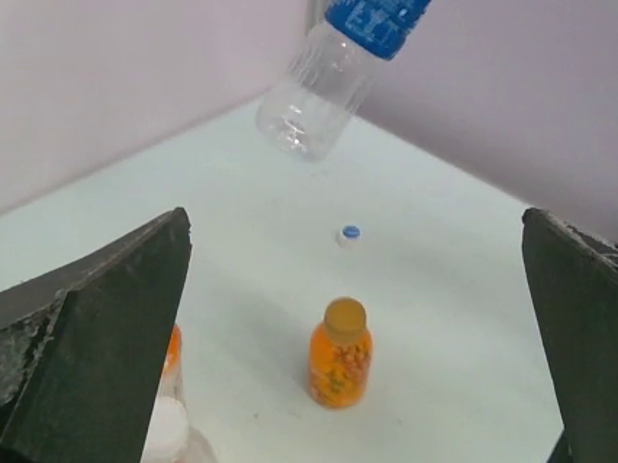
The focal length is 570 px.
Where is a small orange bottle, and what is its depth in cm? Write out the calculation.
Position in the image: (343, 343)
Edges: (311, 352), (370, 352)
Size in the image = 370 - 311 = 59 px
True size ≈ 5.8 cm
Depth = focal length × true size / size in the image = 570 × 5.8 / 59 = 56.0 cm
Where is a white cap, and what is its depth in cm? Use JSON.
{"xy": [169, 430], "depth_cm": 32.4}
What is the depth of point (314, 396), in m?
0.586
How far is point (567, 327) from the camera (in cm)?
11.6
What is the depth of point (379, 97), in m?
1.086
